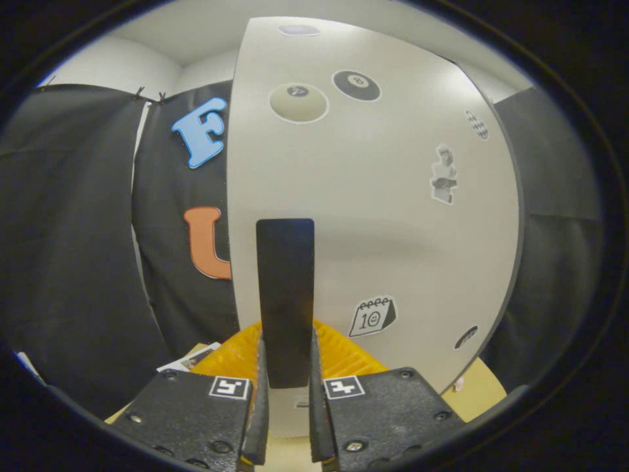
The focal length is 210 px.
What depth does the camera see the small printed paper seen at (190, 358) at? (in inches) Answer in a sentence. In camera coordinates, the small printed paper seen at (190, 358) has a depth of 18.3 inches.
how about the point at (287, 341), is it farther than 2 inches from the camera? yes
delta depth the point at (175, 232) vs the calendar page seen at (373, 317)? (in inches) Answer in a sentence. Measured from the camera, the point at (175, 232) sits behind the calendar page seen at (373, 317) by 23.1 inches.
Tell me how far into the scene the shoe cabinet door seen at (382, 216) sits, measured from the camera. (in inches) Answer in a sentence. From where the picture was taken, the shoe cabinet door seen at (382, 216) is about 6.3 inches away.
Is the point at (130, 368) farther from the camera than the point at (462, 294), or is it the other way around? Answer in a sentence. Ranking the point at (130, 368) and the point at (462, 294) by depth, the farther comes out as the point at (130, 368).
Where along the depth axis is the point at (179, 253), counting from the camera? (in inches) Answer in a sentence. The distance between the lens and the point at (179, 253) is 30.0 inches.
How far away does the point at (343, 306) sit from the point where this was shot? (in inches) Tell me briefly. The point at (343, 306) is at a depth of 6.4 inches.
